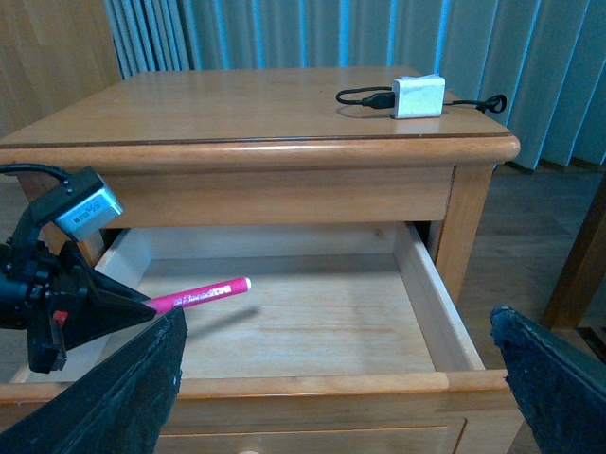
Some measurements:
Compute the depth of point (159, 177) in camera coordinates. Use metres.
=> Approx. 0.348 metres
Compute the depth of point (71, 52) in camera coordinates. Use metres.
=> Approx. 1.245 metres
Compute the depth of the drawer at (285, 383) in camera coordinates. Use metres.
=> Approx. 0.231 metres
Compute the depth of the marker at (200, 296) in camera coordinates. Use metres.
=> Approx. 0.351 metres
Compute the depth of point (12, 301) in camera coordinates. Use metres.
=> Approx. 0.238 metres
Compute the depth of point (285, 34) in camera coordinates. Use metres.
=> Approx. 1.229 metres
